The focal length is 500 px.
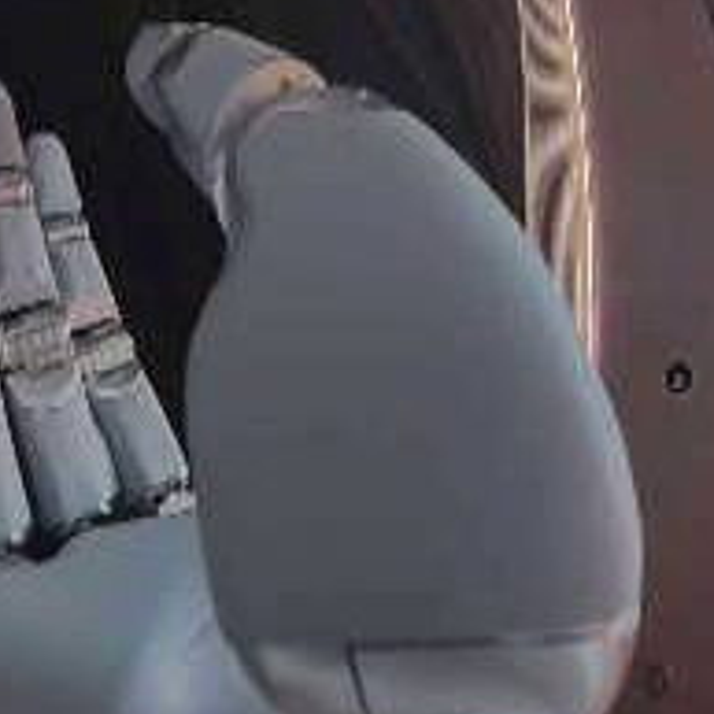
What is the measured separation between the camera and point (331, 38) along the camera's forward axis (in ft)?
2.986

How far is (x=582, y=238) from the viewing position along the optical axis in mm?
1765

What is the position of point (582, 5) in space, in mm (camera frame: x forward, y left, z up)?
(1856, -1037, 1107)

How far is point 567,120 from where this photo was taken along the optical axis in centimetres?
185.2

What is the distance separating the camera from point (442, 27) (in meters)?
1.326

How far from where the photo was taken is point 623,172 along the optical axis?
5.582 ft

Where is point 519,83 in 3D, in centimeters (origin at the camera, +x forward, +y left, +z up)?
(190.5, -70.7, 84.5)

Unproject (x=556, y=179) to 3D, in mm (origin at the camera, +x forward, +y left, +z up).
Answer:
(1851, -791, 504)

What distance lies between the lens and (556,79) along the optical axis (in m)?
1.901

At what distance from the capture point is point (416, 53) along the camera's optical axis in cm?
119.1

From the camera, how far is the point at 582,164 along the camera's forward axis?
180.2cm

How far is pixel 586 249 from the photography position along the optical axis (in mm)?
1753
